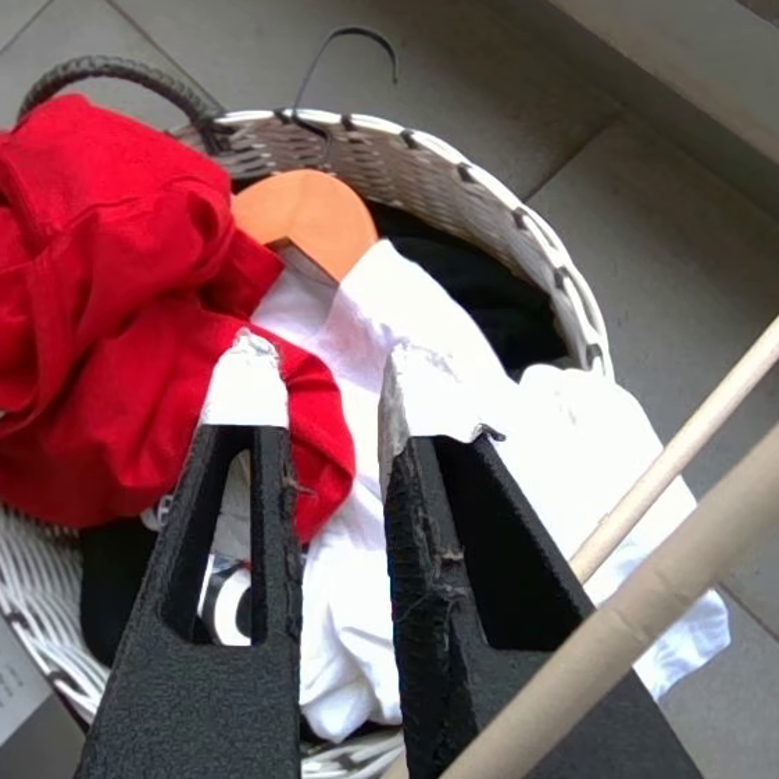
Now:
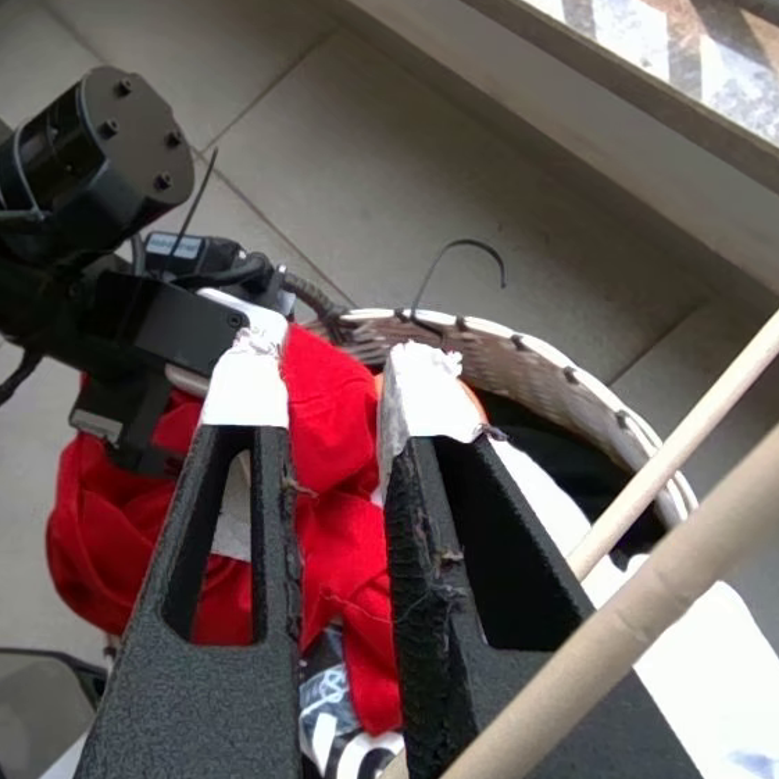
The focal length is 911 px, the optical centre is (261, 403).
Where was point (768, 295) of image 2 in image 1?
[684, 106]
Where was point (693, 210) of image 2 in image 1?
[606, 9]
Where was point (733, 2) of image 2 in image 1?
out of view
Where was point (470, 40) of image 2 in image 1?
out of view
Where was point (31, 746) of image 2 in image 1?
out of view
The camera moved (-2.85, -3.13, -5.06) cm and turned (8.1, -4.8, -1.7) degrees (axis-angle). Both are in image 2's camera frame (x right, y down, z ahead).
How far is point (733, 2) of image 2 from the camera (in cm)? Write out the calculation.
Match in image 1: out of view, so can't triangulate
Depth ≈ 60.4 cm
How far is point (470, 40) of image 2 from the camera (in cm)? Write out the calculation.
Match in image 1: out of view, so can't triangulate
Depth ≈ 82.3 cm
